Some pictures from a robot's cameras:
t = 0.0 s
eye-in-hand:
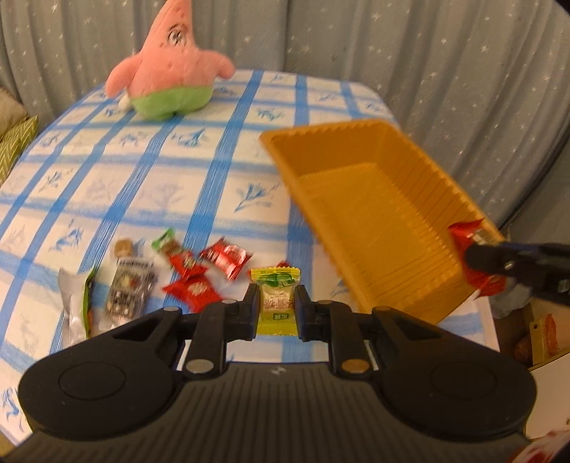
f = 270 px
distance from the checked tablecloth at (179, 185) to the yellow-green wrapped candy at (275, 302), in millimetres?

260

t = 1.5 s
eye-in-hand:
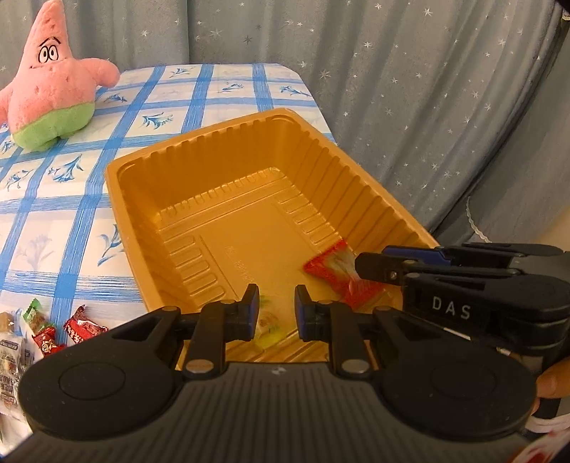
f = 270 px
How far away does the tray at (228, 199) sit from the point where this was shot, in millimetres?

282

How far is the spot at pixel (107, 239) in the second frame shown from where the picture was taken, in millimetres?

237

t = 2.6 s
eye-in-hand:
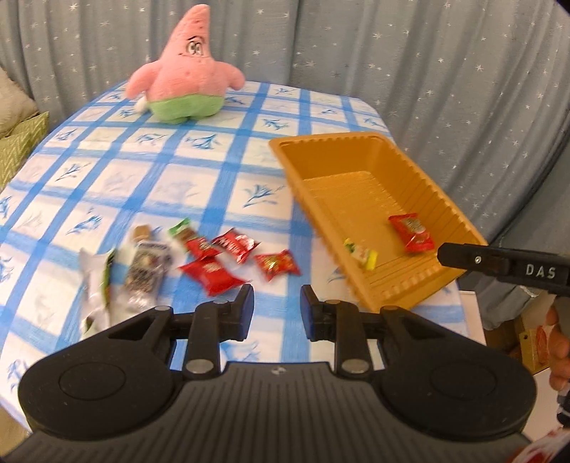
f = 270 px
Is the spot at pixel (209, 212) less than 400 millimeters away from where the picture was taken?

yep

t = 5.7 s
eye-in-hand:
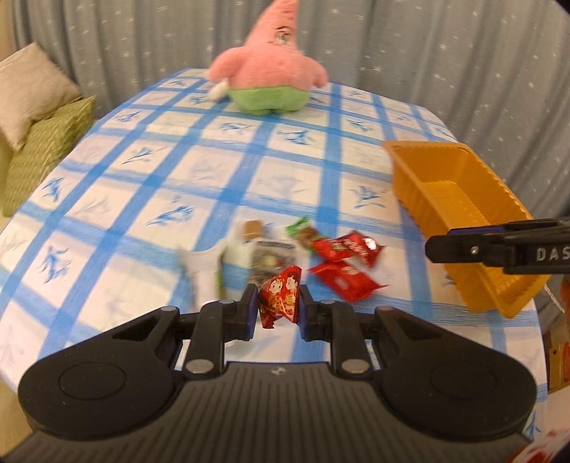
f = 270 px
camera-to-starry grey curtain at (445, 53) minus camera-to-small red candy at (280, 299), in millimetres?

420

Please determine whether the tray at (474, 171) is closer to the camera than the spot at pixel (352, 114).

yep

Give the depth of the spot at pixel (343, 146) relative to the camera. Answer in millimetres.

434

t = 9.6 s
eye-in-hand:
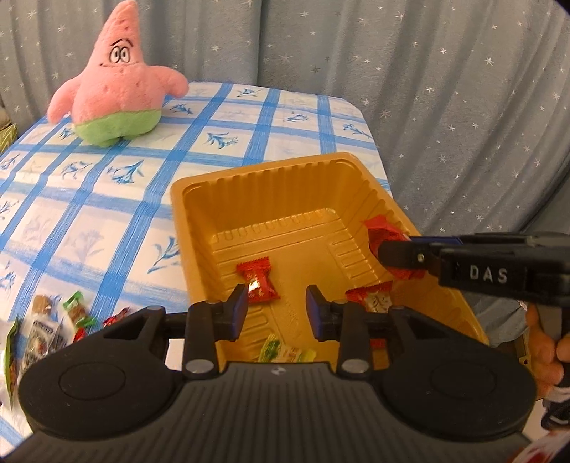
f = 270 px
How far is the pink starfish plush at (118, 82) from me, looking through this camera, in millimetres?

298

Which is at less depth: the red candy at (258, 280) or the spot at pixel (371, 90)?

red candy at (258, 280)

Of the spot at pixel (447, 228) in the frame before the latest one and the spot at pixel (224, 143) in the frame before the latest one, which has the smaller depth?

spot at pixel (447, 228) in the frame before the latest one

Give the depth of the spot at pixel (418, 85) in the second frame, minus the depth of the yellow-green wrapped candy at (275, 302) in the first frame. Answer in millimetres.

522

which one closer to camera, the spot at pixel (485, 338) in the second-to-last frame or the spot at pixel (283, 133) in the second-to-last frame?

spot at pixel (485, 338) in the second-to-last frame

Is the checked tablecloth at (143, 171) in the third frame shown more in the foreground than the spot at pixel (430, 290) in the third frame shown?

nope

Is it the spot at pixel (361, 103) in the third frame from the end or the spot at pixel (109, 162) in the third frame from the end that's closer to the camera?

spot at pixel (109, 162) in the third frame from the end

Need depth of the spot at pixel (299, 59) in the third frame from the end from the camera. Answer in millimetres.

714

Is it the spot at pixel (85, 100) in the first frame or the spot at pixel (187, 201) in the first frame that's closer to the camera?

spot at pixel (187, 201) in the first frame

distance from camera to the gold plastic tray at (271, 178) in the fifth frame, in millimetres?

278

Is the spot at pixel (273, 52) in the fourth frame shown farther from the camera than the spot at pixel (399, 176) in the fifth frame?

nope

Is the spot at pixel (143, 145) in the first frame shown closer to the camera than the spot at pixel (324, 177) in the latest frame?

nope

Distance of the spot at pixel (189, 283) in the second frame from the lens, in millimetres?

220

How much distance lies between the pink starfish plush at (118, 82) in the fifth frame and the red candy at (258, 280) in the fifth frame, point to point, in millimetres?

345

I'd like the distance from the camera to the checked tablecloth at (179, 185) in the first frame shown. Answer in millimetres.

339

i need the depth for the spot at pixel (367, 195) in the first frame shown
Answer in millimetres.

350

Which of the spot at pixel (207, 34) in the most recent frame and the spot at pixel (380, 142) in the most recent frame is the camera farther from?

spot at pixel (380, 142) in the most recent frame

